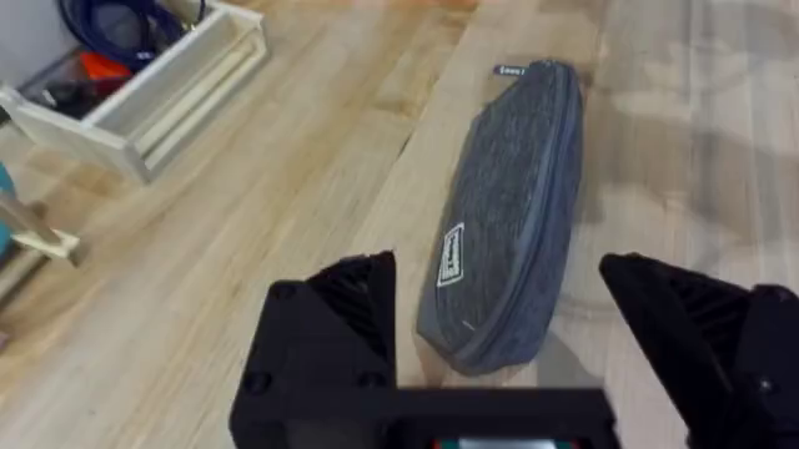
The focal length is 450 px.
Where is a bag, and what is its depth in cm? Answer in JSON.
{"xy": [495, 278], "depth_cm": 22.6}
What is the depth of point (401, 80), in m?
0.427
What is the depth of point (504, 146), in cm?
28.8
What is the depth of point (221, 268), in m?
0.309
